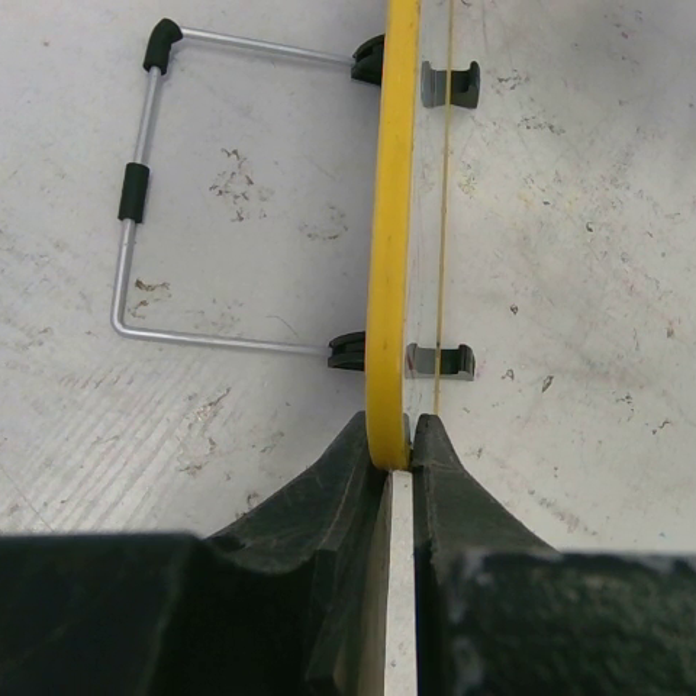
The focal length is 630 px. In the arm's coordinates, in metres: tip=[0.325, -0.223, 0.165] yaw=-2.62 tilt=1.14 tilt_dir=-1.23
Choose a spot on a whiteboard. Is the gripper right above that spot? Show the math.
Whiteboard: pixel (395, 218)
Going straight down, the gripper lands at: (292, 460)
Error right in the picture ≈ -0.020 m (measured in the arm's xy plane; from this camera angle, the point appears right of the landing spot)
Error up in the picture ≈ 0.026 m
Picture right, in the arm's axes = (cos(yaw), sin(yaw)) = (cos(-2.62), sin(-2.62)) = (-0.867, -0.498)
Picture up, in the arm's axes = (-sin(yaw), cos(yaw)) = (0.498, -0.867)
Move = error right × picture right + error up × picture up = -0.020 × (-0.867, -0.498) + 0.026 × (0.498, -0.867) = (0.030, -0.013) m
Target = tip + move = (0.325, -0.223) + (0.030, -0.013) = (0.355, -0.236) m
Length of the move = √(0.030² + (-0.013)²) = 0.033 m
Lined up (within 0.02 m)? 0.033 ≥ 0.02, so no
